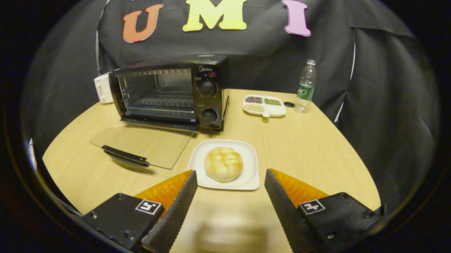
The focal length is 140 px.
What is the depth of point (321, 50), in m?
0.60
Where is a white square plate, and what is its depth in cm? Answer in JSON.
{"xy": [248, 180], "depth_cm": 25.4}
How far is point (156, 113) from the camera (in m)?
0.39
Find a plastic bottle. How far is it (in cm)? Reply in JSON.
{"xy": [305, 86], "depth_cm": 44.2}
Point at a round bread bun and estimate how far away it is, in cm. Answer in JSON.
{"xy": [223, 163], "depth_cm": 24.6}
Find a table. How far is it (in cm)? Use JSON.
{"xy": [320, 154], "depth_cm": 30.6}
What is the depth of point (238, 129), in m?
0.41
